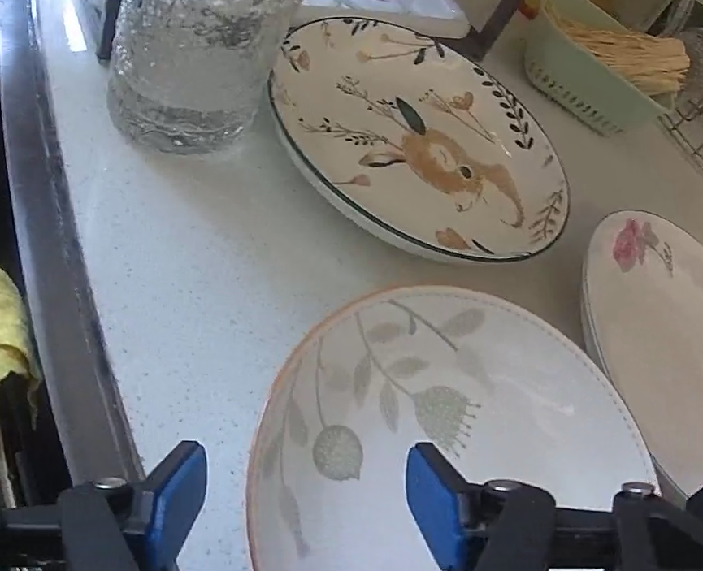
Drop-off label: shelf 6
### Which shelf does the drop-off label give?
Shelf 6

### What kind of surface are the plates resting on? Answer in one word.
Counter

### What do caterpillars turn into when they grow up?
Caterpillars turn into butterflies or moths.

### Which is closest to the camera between the spot at pixel (92, 296) and the spot at pixel (598, 376)?
the spot at pixel (92, 296)

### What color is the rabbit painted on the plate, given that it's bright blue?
It's orange-brown, not blue.

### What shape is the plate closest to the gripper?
Round

### distance camera the spot at (15, 73)
261 mm

### Please report the distance between the lens and the counter at (179, 258).
240 mm

